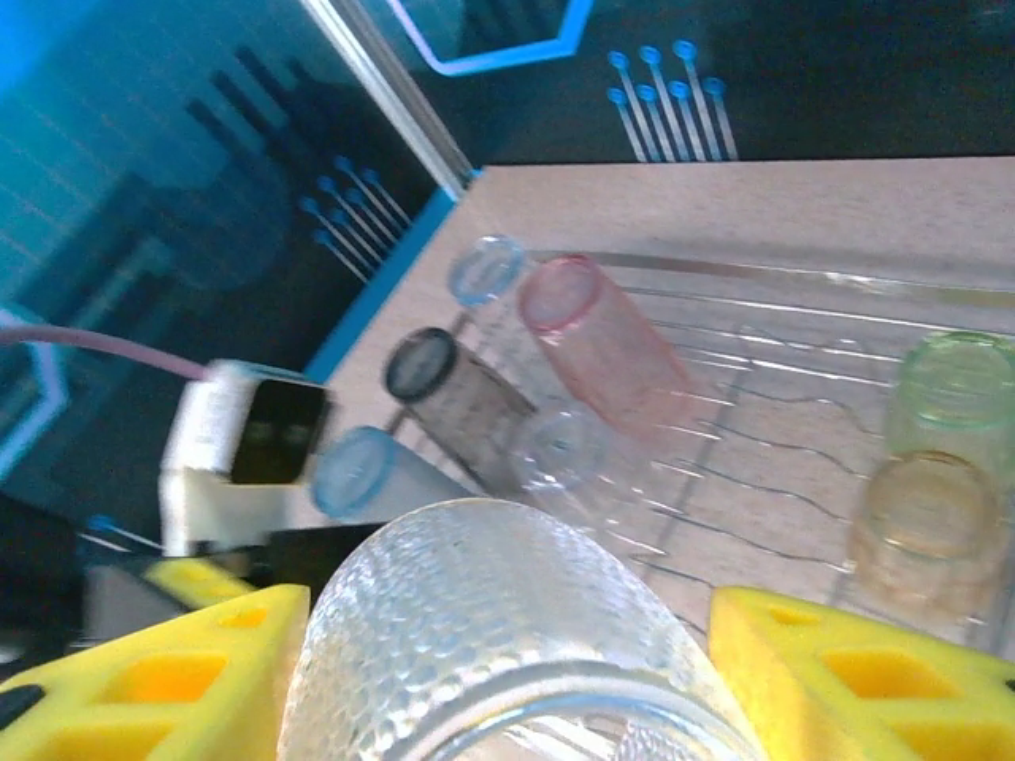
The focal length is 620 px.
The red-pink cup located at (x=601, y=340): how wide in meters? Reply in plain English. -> The breadth of the red-pink cup located at (x=601, y=340) is about 0.068 m.
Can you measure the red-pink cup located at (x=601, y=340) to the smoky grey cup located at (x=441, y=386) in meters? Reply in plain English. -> The vector from the red-pink cup located at (x=601, y=340) to the smoky grey cup located at (x=441, y=386) has a length of 0.112 m.
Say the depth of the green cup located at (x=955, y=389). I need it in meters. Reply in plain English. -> Looking through the camera, the green cup located at (x=955, y=389) is about 0.304 m away.
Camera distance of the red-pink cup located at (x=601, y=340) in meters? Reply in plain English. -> The range from the camera to the red-pink cup located at (x=601, y=340) is 0.383 m.
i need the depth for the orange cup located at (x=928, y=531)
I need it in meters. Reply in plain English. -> Looking through the camera, the orange cup located at (x=928, y=531) is about 0.278 m away.
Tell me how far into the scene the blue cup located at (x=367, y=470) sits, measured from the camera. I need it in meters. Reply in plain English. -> The blue cup located at (x=367, y=470) sits 0.399 m from the camera.
